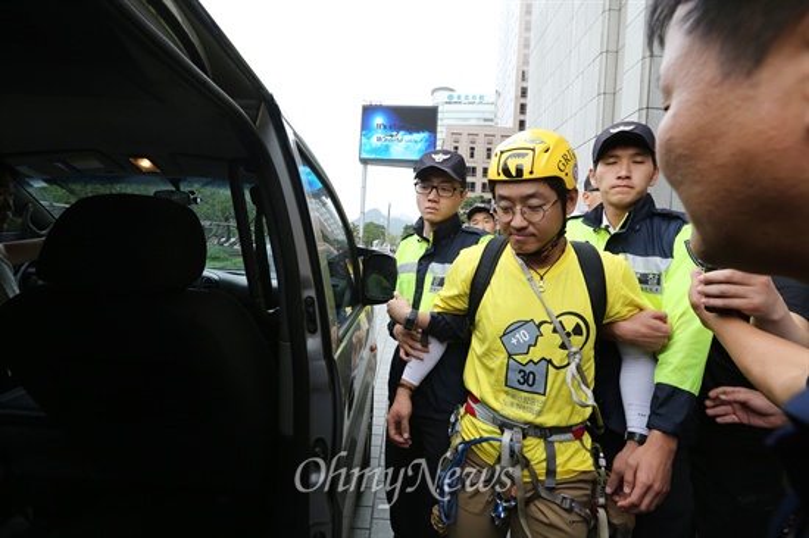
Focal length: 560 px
Give me the direct distance from the belt @ <525, 429> to the yellow safety helmet @ <534, 158>.
Options: 1.16 meters | 0.61 meters
-> 0.61 meters
What's the depth to the yellow safety helmet @ <534, 158>?
Options: 1.28 meters | 0.27 meters | 0.59 meters
-> 1.28 meters
Tell me the actual length of the man's eyeglasses @ <525, 212>.
Options: 0.08 meters | 0.27 meters | 0.14 meters
-> 0.14 meters
